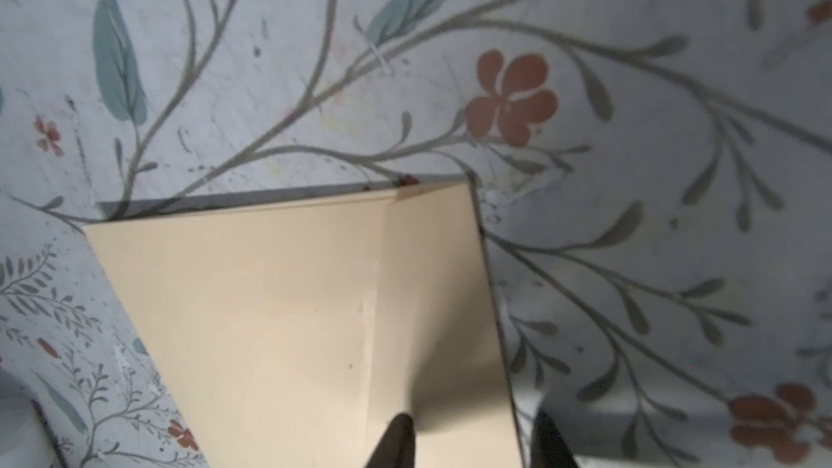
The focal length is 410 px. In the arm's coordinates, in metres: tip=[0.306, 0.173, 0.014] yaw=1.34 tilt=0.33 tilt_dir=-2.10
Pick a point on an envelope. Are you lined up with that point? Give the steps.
Envelope: at (314, 320)
Spot straight below the gripper: (474, 419)
Gap right in the picture ≈ -0.042 m
Gap up in the picture ≈ 0.018 m
Picture right, in the arm's axes = (cos(yaw), sin(yaw)) = (cos(1.34), sin(1.34)) = (0.229, 0.973)
Picture up, in the arm's axes = (-sin(yaw), cos(yaw)) = (-0.973, 0.229)
Move = gap right × picture right + gap up × picture up = -0.042 × (0.229, 0.973) + 0.018 × (-0.973, 0.229) = (-0.027, -0.037) m
Target = tip + move = (0.306, 0.173) + (-0.027, -0.037) = (0.279, 0.136) m
Distance to move = √((-0.027)² + (-0.037)²) = 0.046 m
Lined up (within 0.02 m)? 0.046 ≥ 0.02, so no
